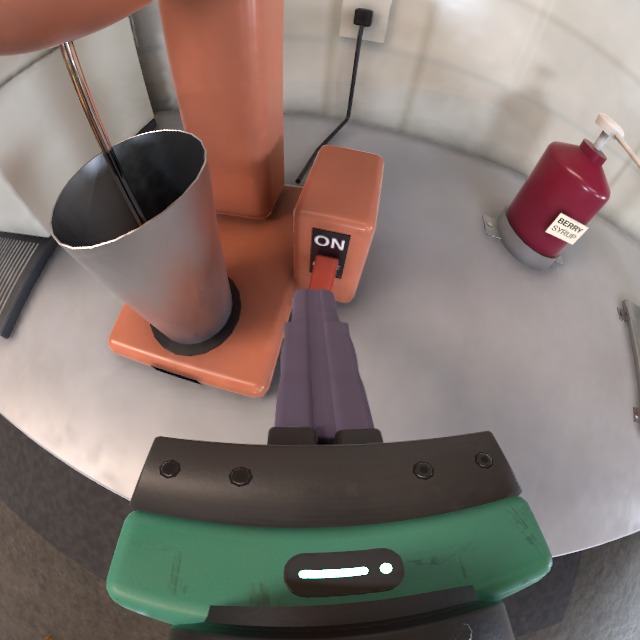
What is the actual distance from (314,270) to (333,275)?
0.015 metres

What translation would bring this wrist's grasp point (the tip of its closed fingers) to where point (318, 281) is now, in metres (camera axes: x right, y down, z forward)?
(0.003, -0.020, 0.062)

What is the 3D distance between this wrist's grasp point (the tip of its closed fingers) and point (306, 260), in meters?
0.088

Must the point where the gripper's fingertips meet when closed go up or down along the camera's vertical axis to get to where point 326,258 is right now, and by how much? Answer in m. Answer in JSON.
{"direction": "up", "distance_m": 0.038}

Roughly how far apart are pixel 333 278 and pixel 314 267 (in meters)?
0.017

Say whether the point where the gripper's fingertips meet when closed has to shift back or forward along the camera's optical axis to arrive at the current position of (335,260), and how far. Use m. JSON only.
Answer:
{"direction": "forward", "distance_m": 0.062}

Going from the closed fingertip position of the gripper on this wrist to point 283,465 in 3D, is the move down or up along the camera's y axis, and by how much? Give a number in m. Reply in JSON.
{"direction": "down", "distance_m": 0.039}

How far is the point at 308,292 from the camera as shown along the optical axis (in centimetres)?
15.9

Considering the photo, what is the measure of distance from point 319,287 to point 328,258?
0.077 ft

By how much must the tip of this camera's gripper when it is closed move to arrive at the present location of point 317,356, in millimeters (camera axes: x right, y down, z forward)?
(3, 23, -59)

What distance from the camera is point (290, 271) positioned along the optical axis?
0.285 m

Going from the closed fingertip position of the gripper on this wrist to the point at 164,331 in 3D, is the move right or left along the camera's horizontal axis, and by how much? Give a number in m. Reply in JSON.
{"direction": "left", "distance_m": 0.116}

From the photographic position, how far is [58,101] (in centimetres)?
21.6

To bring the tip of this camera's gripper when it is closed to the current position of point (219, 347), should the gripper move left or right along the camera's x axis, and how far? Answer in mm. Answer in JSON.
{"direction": "left", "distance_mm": 81}

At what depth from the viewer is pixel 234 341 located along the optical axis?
0.251 meters

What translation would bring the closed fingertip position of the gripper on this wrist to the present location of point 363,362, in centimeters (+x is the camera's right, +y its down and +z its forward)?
(4.4, 4.9, 10.9)

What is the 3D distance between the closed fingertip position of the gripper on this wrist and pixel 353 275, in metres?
0.094

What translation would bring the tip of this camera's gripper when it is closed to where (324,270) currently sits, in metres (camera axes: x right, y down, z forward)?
(0.007, -0.028, 0.062)

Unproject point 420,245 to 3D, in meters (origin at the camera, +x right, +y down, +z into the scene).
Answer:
(0.120, -0.089, 0.343)

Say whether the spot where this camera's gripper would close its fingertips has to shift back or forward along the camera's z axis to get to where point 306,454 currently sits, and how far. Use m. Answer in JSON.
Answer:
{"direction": "back", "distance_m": 0.109}
